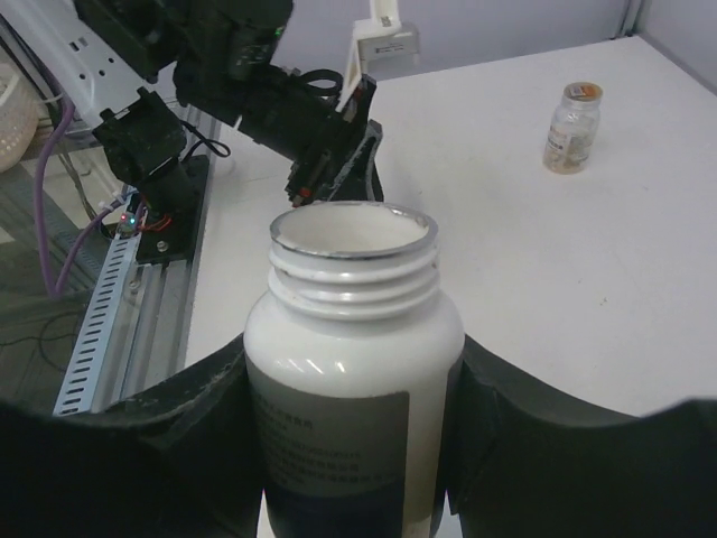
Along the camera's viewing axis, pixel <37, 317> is 1068 mm out.
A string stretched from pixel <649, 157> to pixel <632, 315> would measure 248 mm.
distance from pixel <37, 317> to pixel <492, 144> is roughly 1127 mm
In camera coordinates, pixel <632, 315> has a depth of 397 mm.
